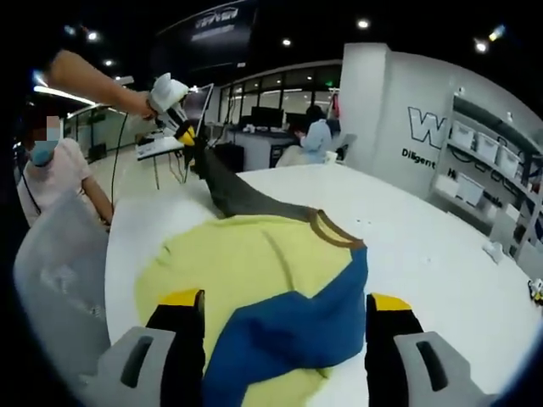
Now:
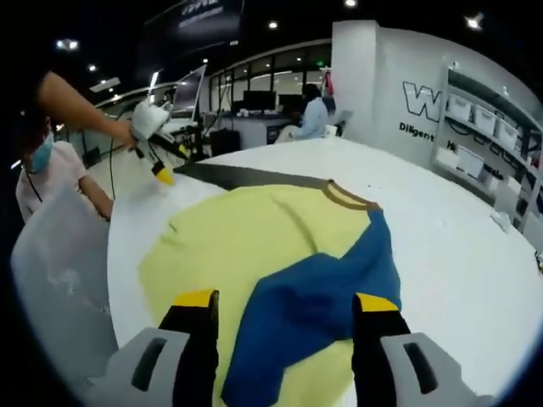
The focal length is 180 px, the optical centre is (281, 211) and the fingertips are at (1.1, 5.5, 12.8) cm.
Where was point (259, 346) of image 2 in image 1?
[229, 365]
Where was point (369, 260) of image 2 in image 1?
[336, 303]
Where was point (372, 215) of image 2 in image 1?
[354, 254]
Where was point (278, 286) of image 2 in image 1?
[250, 317]
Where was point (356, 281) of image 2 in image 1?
[318, 322]
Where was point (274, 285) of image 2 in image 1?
[247, 316]
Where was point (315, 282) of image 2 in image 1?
[282, 319]
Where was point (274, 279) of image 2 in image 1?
[248, 311]
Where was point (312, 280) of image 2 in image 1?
[280, 316]
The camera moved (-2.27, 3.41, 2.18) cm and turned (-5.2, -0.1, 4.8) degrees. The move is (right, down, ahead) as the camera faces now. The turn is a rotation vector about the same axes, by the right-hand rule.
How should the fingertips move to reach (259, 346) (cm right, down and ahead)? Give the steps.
Same point in image 1: (229, 365)
Lens distortion: too large to triangulate
Depth ≈ 13.1 cm
Right of the camera ≈ -2.0 cm
Down from the camera ≈ 12.5 cm
Offset = (right, down, depth) - fingertips = (-2.0, 12.5, 13.1) - (1.1, 5.5, 12.8) = (-3.1, 7.0, 0.3) cm
Between the fingers? no
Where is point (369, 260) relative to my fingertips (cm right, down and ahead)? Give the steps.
Same point in image 1: (336, 303)
Lens distortion: too large to triangulate
Depth ≈ 19.3 cm
Right of the camera ≈ 10.6 cm
Down from the camera ≈ 5.9 cm
Offset = (right, down, depth) - fingertips = (10.6, 5.9, 19.3) - (1.1, 5.5, 12.8) = (9.5, 0.4, 6.5) cm
Between the fingers? no
